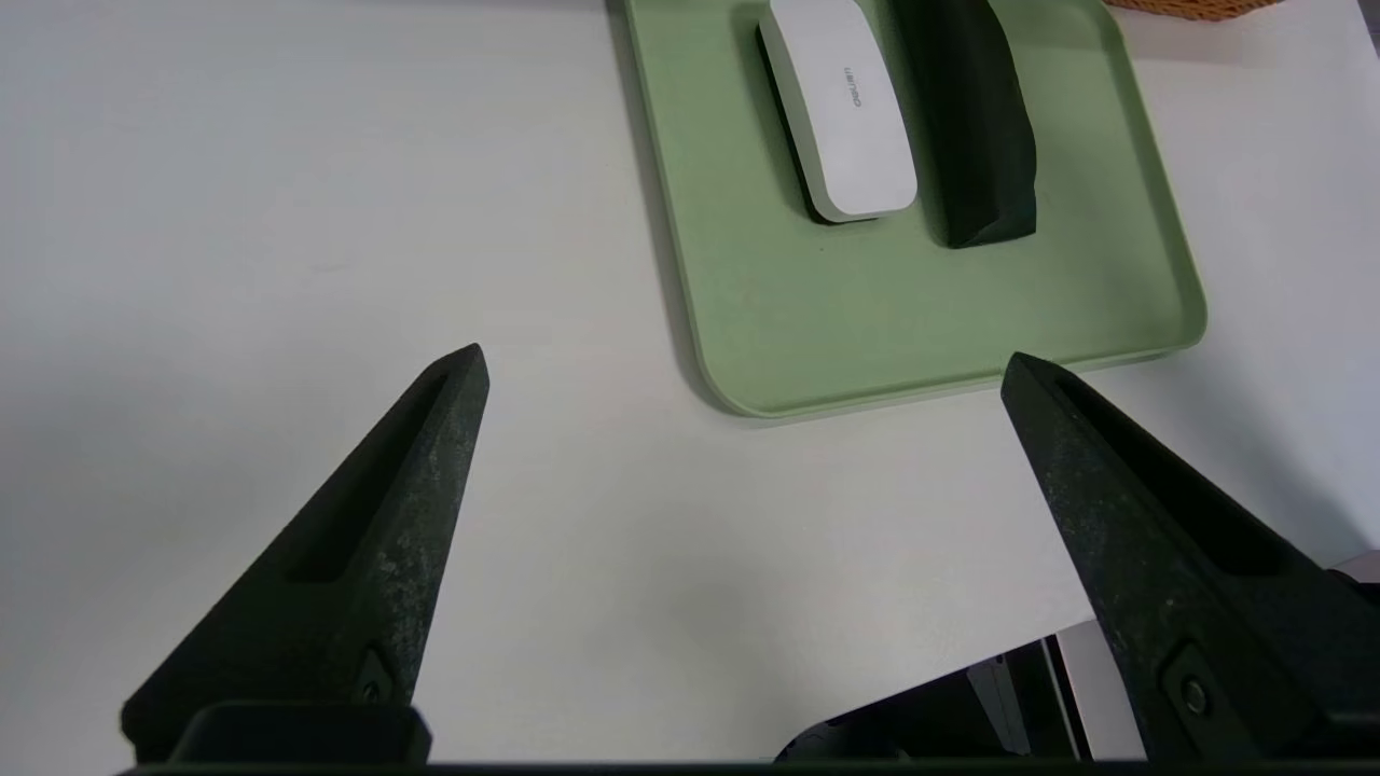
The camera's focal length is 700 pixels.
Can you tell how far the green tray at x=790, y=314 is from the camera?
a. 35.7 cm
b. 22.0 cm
a.
